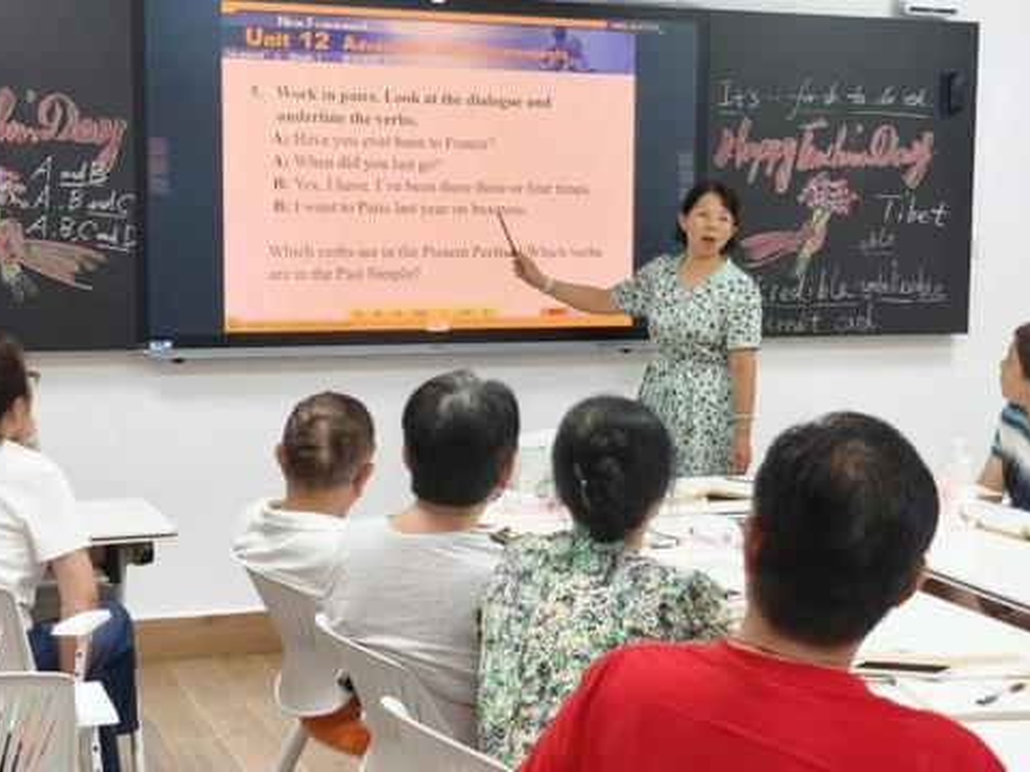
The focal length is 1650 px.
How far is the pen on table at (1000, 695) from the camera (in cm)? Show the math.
Opposite edges: (975, 704), (1025, 684)
Actual size ≈ 8.4 cm
Size in pixels = √((1025 - 975)² + (704 - 684)²) = 54 px
Distance from the camera = focal length × actual size / size in pixels = 1650 × 8.4 / 54 = 256.7 cm
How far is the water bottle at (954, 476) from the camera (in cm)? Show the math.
Opposite edges: (965, 441), (945, 521)
Actual size ≈ 20.5 cm
Size in pixels = √((965 - 945)² + (521 - 441)²) = 82 px
Distance from the camera = focal length × actual size / size in pixels = 1650 × 20.5 / 82 = 412.5 cm
